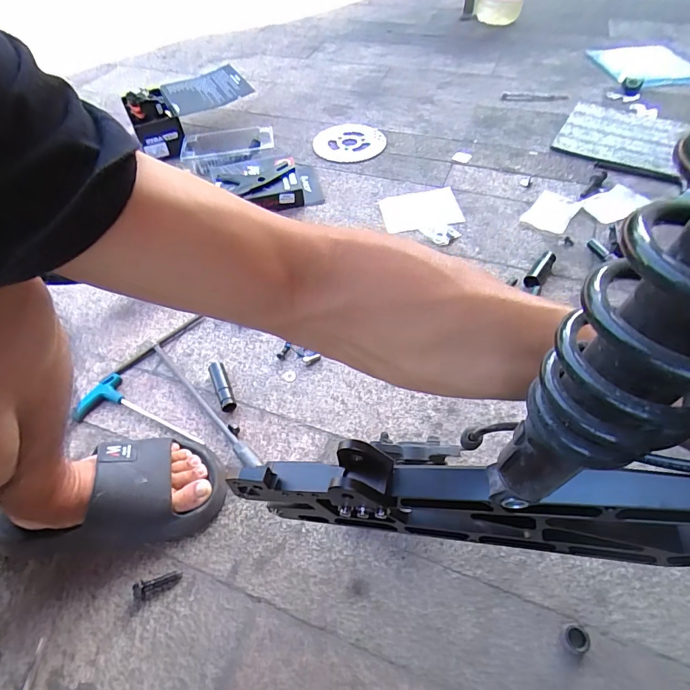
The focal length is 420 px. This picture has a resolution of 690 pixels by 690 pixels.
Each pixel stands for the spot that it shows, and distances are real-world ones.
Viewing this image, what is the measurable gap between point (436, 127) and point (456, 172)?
0.632ft

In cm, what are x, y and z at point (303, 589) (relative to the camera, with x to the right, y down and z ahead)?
(-4.4, 26.0, 44.2)

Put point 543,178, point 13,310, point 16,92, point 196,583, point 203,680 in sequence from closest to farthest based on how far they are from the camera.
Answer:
1. point 16,92
2. point 13,310
3. point 203,680
4. point 196,583
5. point 543,178

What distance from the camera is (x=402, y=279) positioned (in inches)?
9.41

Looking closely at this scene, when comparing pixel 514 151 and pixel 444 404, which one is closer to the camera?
pixel 444 404

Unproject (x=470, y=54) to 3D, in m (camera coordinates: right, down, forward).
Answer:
(0.375, -0.866, 1.238)

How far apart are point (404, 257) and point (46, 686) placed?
52.7 cm

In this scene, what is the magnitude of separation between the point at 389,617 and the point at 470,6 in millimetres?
1849

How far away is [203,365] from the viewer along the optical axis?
61.9 cm

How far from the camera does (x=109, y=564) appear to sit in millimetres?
465

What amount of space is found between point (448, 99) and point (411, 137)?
0.226 m

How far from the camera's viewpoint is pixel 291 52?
1342 mm

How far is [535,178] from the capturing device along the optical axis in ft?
2.790

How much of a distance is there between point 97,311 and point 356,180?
55.9 cm

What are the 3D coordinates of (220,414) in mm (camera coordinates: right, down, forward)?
(-170, 96, 568)

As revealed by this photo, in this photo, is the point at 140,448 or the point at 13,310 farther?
the point at 140,448

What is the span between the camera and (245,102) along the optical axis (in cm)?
106.8

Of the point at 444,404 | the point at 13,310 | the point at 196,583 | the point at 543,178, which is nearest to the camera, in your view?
the point at 13,310

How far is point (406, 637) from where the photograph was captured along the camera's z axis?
412 mm

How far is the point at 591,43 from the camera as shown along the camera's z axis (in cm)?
134.2

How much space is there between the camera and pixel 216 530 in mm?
483

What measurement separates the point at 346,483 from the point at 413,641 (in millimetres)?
244

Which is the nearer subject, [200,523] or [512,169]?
[200,523]
